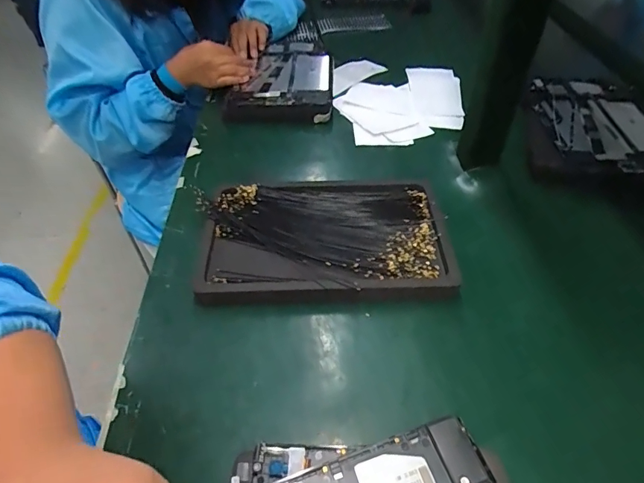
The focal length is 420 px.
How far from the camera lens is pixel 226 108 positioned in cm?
60.6

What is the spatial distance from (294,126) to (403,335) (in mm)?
345

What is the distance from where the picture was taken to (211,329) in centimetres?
37.6

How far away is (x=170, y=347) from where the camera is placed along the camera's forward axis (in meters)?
0.365

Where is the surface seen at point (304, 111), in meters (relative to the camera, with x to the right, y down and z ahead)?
(-0.025, -0.182, 0.592)

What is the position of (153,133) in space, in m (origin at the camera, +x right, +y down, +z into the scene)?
(-0.272, -0.173, 0.679)

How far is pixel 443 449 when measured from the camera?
254mm

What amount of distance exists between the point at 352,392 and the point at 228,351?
0.110 meters

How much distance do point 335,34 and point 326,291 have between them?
685 mm

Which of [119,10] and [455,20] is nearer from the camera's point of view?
[119,10]

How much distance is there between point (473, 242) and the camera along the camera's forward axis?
1.392 ft

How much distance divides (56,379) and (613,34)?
2.149 metres

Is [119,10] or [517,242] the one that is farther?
[119,10]

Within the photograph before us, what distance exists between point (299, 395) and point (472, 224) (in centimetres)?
24.9

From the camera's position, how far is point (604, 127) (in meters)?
0.562

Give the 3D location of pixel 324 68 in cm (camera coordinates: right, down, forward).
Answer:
(0.4, -28.1, 68.3)

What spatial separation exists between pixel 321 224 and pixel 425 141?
234mm

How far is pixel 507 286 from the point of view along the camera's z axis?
400 millimetres

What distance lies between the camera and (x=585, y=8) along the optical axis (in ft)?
5.296

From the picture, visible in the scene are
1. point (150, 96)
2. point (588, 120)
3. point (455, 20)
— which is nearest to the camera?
point (588, 120)

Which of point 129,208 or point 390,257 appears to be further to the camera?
point 129,208

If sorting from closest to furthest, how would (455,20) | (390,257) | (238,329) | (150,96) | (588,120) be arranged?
(238,329)
(390,257)
(588,120)
(150,96)
(455,20)

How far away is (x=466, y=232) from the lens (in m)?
0.434
